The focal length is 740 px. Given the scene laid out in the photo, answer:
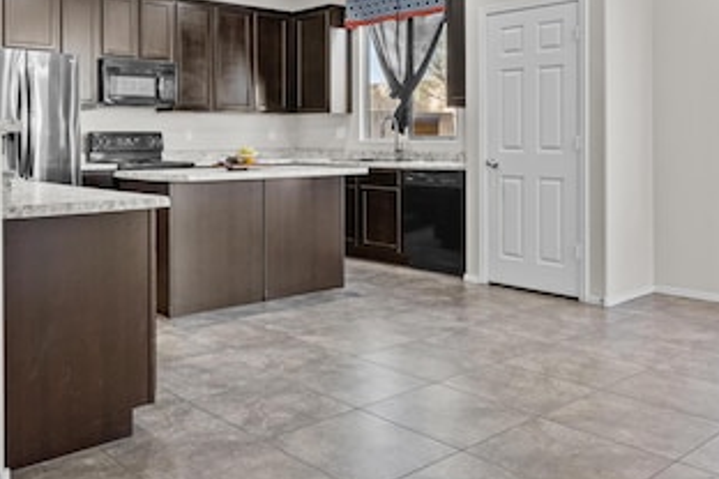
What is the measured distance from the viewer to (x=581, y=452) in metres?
2.71

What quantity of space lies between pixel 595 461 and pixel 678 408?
0.73 meters

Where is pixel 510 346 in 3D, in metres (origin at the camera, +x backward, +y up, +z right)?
(-4.03, -0.54, 0.75)

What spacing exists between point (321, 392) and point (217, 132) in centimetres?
477

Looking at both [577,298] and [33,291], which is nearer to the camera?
[33,291]

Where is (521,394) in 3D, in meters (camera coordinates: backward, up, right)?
(-3.27, -0.64, 0.65)

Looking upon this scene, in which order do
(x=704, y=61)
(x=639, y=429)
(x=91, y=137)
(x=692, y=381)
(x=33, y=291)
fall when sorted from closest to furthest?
(x=33, y=291)
(x=639, y=429)
(x=692, y=381)
(x=704, y=61)
(x=91, y=137)

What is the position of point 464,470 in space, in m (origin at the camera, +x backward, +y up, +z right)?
(-2.51, -0.73, 0.32)

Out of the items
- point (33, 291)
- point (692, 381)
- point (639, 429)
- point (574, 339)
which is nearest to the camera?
point (33, 291)

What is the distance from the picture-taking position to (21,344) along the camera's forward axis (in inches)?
89.4

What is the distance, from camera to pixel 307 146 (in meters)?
7.98

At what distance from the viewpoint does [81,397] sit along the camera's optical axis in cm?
246

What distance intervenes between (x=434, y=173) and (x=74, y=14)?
10.8 ft

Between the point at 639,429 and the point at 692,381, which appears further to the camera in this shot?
the point at 692,381

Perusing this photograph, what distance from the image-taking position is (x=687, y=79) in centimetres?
526

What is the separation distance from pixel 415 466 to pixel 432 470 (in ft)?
0.18

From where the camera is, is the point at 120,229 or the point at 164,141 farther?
the point at 164,141

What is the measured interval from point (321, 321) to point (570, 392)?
1566 millimetres

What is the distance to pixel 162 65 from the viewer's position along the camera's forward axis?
21.1 feet

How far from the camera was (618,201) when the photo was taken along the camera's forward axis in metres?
5.16

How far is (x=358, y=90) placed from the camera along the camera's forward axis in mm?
7474

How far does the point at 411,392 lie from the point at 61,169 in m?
3.48

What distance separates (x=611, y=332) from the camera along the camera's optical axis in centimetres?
441
